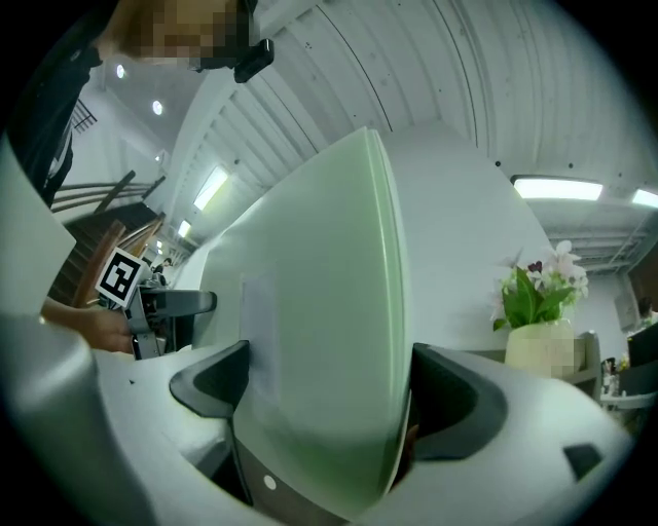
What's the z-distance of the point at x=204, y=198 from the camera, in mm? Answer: Roughly 1802 millimeters
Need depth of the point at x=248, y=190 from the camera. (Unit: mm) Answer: Roughly 2017 millimeters
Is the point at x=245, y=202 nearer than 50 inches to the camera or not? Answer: Nope
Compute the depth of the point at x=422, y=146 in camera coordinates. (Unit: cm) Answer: Roughly 70.3 centimeters
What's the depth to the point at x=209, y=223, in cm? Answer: Roughly 291.8 centimeters
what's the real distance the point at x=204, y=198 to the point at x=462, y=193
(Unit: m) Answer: Roughly 2.755 meters
